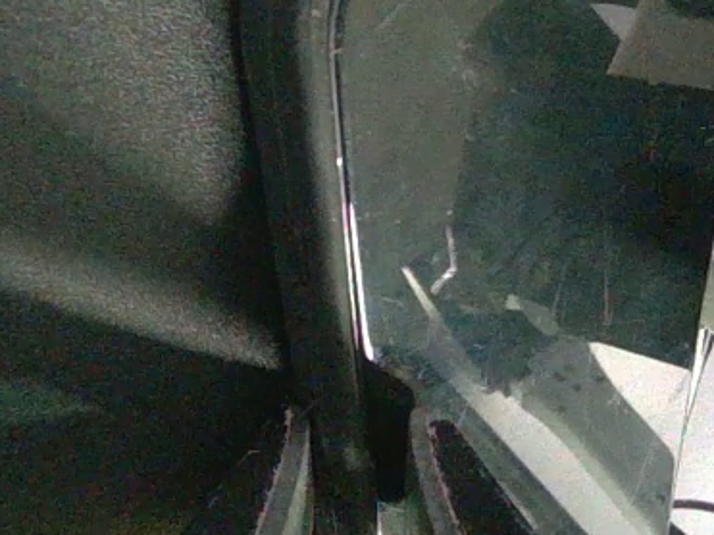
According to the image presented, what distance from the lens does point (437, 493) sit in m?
0.07

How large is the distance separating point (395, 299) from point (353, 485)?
0.02m

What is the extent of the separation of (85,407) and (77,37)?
3.6 centimetres

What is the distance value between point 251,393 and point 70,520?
2.4cm

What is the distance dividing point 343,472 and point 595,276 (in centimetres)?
5.7

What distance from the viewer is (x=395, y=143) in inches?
3.31

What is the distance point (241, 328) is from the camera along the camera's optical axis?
88 millimetres

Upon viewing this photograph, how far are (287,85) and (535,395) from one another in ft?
0.24

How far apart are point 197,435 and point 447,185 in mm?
41

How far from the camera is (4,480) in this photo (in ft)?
0.24

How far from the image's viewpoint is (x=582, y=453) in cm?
14.0

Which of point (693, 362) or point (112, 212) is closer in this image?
point (112, 212)

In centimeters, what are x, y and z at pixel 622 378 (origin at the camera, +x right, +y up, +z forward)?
(4.8, -2.0, 14.0)

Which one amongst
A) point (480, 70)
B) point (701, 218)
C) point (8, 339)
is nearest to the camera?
point (8, 339)

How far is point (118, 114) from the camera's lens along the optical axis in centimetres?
6.9

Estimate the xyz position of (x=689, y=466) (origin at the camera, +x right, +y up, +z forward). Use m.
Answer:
(0.084, -0.050, 0.195)

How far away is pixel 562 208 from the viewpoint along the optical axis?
111 millimetres

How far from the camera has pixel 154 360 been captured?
81 mm

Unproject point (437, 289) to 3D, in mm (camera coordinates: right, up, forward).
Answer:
(10, -3, 97)

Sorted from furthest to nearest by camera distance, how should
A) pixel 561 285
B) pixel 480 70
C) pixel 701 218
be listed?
pixel 701 218 → pixel 561 285 → pixel 480 70

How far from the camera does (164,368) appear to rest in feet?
0.27

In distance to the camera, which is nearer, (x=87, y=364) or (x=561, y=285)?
(x=87, y=364)

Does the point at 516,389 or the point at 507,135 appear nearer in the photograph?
the point at 507,135
